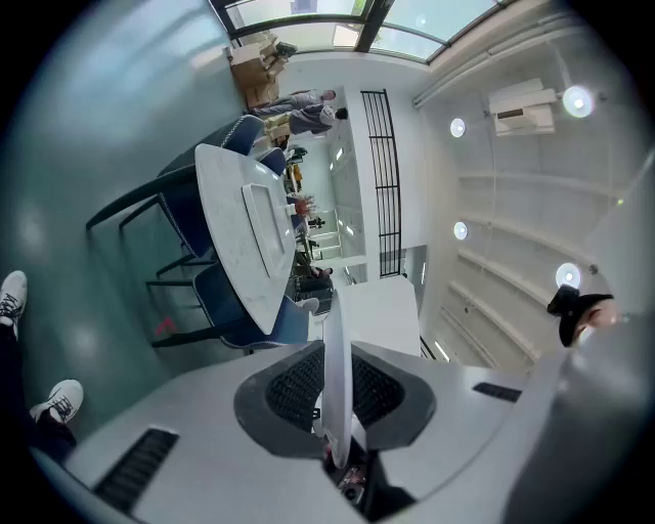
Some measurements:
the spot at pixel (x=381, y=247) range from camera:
4.82 metres.
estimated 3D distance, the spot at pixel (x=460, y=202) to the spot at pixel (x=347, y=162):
3.92 metres.
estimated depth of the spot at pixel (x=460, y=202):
4.06 metres.
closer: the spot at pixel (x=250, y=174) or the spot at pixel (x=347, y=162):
The spot at pixel (x=250, y=174).
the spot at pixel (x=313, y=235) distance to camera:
6.50 metres.
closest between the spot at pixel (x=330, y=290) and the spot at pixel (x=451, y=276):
The spot at pixel (x=330, y=290).
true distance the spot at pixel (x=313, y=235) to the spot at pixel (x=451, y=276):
5.81 metres.
